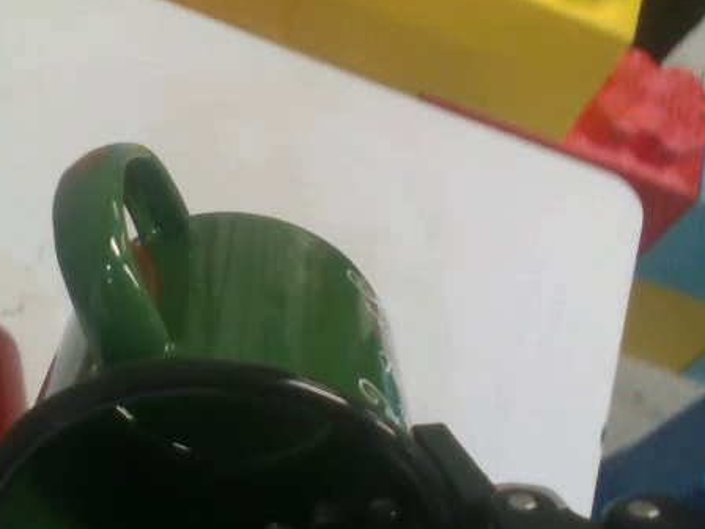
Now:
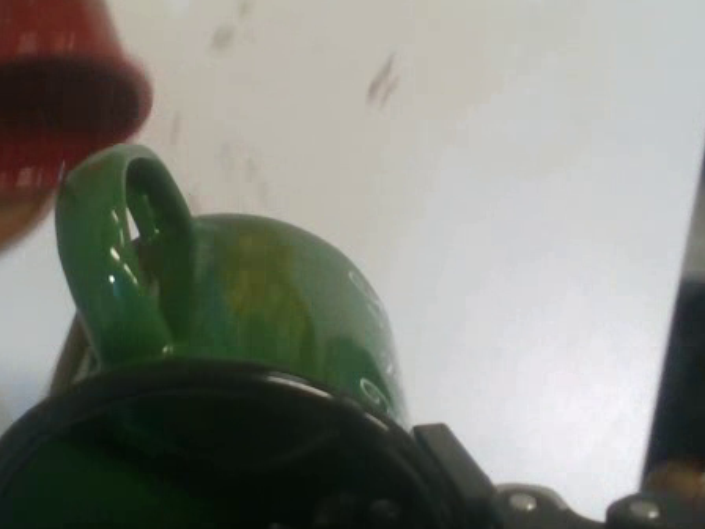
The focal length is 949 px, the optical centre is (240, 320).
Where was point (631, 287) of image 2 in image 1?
out of view
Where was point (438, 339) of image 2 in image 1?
out of view
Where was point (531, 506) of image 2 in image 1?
on the gripper
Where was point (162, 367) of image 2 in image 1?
moved
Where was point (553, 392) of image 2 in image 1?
out of view
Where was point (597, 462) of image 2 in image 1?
out of view
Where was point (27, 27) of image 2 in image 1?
out of view
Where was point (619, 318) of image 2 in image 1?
out of view
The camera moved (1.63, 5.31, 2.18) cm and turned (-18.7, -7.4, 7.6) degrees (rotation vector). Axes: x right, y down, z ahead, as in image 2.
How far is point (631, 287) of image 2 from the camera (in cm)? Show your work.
In image 1: out of view, so can't triangulate
Depth ≈ 43.8 cm
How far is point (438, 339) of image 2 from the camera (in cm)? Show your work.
In image 1: out of view, so can't triangulate
Depth ≈ 43.4 cm
